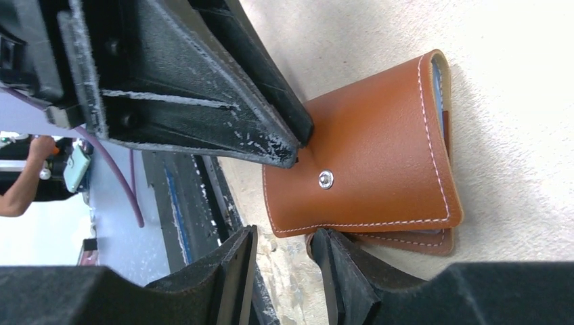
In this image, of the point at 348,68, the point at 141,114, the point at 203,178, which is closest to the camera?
the point at 141,114

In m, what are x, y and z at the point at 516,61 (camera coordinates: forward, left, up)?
(0.102, -0.079, 0.037)

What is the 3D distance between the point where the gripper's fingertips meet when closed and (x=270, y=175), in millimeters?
30

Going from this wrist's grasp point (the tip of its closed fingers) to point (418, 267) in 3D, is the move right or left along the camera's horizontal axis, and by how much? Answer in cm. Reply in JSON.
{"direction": "right", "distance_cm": 5.6}

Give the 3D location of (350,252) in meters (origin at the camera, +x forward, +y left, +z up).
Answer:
(0.098, -0.019, -0.029)

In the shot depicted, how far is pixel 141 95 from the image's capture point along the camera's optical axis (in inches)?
4.48

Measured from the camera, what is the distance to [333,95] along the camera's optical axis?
0.14 m

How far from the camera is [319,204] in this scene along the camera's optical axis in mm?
139

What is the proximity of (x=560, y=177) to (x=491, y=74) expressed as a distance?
0.04m

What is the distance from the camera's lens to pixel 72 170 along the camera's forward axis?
31.13 inches

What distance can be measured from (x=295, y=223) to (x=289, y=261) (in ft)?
0.16

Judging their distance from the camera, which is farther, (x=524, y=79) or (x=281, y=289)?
(x=281, y=289)

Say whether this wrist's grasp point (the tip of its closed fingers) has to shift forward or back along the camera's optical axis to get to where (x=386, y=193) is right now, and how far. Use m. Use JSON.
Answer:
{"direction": "back", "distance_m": 0.036}

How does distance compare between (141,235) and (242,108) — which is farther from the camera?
(141,235)

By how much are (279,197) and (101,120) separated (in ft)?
0.29

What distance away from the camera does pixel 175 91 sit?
0.12m

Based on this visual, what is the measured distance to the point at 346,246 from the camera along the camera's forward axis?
0.10 metres

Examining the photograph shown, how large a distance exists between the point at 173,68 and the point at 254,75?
0.122ft

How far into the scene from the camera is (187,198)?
30.7 cm

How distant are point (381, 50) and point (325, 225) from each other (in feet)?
0.29

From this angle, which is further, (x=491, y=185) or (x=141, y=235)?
(x=141, y=235)

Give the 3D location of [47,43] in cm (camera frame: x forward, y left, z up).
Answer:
(10.2, 8.6, 4.3)

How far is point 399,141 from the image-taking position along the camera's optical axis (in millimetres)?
108

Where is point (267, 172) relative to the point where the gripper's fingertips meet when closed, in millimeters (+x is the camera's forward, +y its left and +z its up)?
(20, 13, 23)

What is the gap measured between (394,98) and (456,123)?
0.03m

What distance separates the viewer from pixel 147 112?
0.423 feet

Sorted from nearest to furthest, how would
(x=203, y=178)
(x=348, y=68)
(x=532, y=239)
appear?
(x=532, y=239) → (x=348, y=68) → (x=203, y=178)
